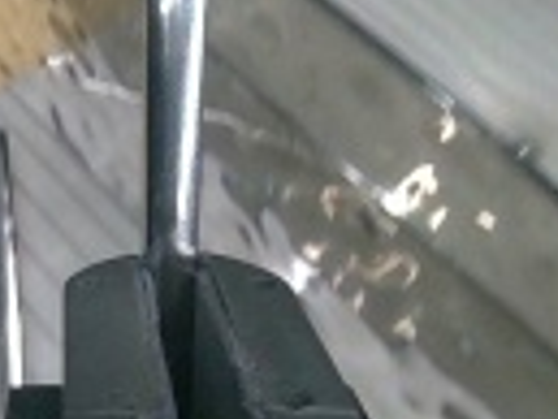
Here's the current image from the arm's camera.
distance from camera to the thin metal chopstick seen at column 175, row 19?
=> 10.0 cm
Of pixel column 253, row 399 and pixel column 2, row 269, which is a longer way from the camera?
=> Pixel column 2, row 269
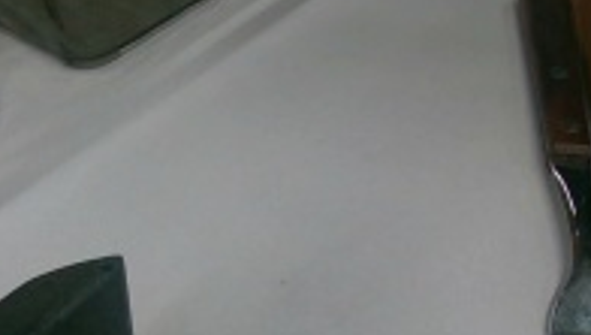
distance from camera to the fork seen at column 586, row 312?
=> 15.0 cm
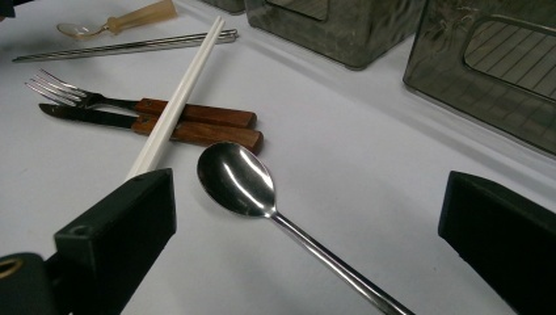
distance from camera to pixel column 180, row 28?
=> 32.2 cm
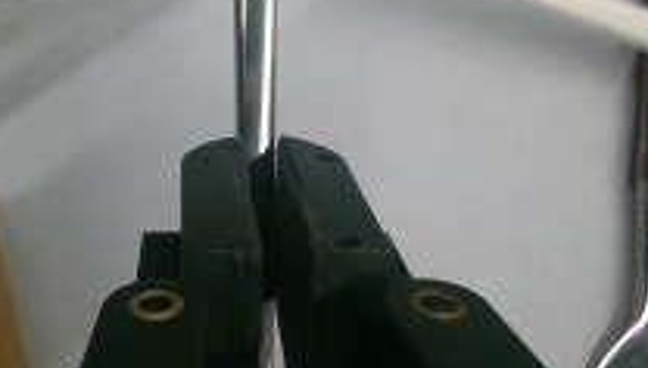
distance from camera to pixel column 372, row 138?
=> 18.3 cm
